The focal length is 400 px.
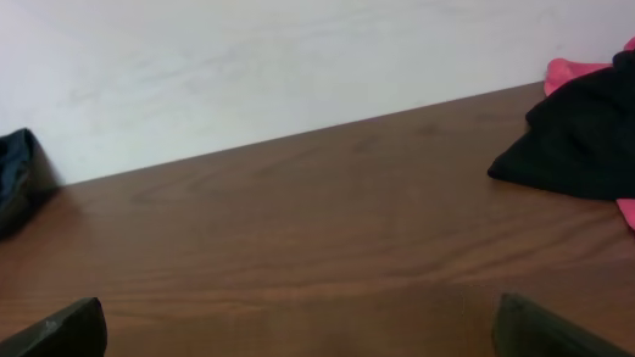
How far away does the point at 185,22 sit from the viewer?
0.525m

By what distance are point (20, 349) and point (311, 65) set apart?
0.517 meters

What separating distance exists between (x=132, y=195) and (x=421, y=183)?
41.2 centimetres

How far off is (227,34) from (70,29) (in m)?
0.227

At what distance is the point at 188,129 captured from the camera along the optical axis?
1.995 feet

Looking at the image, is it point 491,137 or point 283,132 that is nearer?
point 491,137

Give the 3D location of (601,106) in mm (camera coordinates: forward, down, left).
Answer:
(424, -75, -294)

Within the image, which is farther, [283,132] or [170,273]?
[283,132]

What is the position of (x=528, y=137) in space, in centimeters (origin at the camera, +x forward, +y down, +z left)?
(42.7, -4.4, -22.1)

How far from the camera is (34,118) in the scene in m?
0.612

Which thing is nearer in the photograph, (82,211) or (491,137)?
(491,137)

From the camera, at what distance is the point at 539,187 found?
37.6 cm

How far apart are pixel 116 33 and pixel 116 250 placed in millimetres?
303

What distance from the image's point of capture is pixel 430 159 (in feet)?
1.520

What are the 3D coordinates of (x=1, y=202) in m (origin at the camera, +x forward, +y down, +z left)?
(0.552, 0.036, 0.465)

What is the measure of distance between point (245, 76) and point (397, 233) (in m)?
0.325

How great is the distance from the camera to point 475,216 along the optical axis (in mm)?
364

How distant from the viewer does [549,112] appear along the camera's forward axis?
454 mm

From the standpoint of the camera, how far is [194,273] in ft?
1.268

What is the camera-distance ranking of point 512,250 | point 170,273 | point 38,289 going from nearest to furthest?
point 512,250
point 170,273
point 38,289

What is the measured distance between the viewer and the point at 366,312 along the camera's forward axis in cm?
30.0

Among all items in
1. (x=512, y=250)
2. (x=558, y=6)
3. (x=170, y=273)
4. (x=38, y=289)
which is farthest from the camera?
(x=558, y=6)

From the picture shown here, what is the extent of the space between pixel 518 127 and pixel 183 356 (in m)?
0.431
